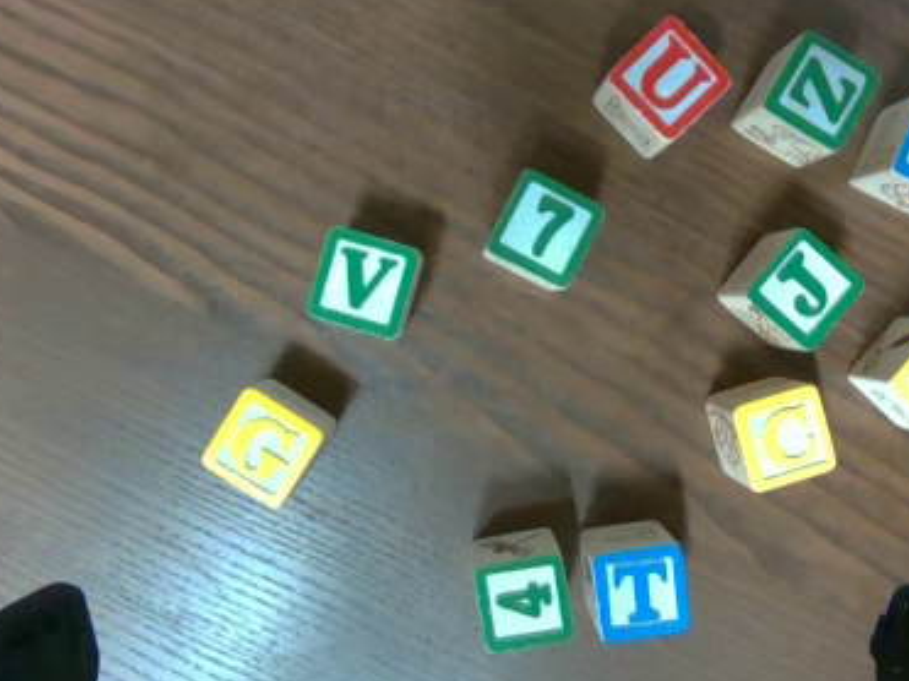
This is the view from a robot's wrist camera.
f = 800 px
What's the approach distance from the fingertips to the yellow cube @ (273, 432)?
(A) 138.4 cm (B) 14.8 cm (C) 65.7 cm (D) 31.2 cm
B
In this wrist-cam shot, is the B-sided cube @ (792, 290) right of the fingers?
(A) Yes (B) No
A
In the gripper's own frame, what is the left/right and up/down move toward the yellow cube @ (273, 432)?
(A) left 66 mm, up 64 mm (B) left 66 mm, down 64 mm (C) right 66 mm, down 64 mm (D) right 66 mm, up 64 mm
B
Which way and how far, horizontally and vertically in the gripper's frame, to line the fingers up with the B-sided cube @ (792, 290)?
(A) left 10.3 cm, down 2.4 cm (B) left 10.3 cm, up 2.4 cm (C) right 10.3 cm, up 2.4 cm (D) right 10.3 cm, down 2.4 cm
D
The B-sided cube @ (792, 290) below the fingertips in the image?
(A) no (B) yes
A
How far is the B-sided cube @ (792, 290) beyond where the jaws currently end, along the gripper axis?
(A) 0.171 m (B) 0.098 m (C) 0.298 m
A
